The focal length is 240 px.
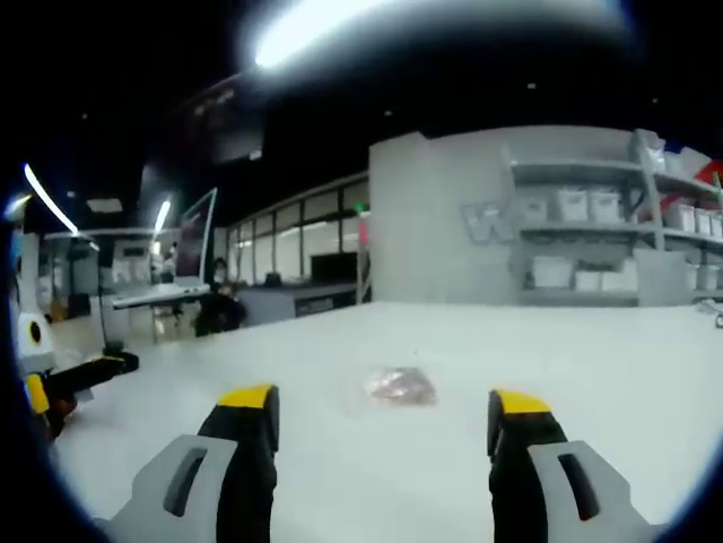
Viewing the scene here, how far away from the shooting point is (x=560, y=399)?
0.208m

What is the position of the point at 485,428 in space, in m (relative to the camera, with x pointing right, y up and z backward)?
(0.111, -0.152, -0.196)

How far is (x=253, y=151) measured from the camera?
45.5cm

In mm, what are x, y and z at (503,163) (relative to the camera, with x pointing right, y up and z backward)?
(1449, 1355, -2258)

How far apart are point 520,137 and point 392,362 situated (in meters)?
3.008

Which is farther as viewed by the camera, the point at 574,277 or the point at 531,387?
the point at 574,277

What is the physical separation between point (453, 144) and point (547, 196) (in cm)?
127.9

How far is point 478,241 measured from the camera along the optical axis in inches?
97.18

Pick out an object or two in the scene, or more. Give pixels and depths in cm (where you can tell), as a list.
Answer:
- white worktop (588, 373)
- bag (400, 387): 26.9 cm

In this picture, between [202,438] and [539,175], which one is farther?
[539,175]

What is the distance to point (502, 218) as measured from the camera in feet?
7.631

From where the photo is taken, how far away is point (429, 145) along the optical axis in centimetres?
263.5

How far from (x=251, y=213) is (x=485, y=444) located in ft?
19.193

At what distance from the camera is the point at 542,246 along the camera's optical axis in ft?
6.811

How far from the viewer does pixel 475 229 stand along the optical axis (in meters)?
2.478

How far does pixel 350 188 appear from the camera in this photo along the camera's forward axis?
3792 millimetres

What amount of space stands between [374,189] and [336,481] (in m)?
3.000

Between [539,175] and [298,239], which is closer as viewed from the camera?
[539,175]
